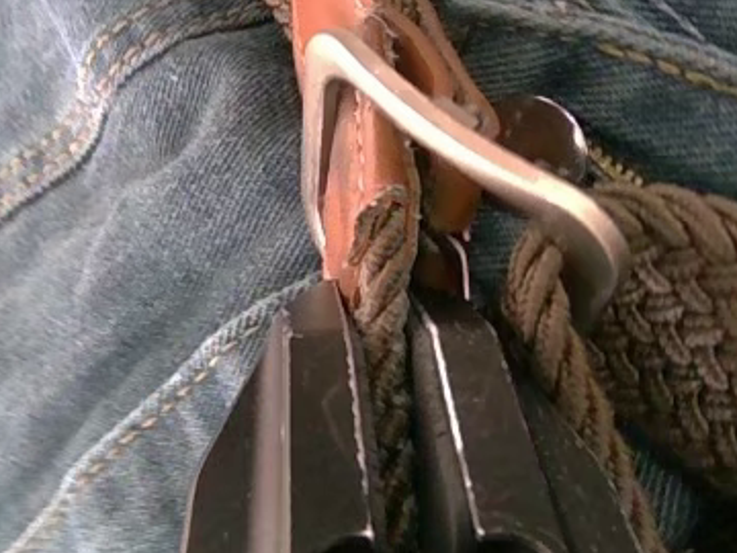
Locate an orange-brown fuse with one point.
can't see any orange-brown fuse
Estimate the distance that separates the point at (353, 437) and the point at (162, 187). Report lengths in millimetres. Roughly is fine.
82
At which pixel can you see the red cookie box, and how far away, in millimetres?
not found
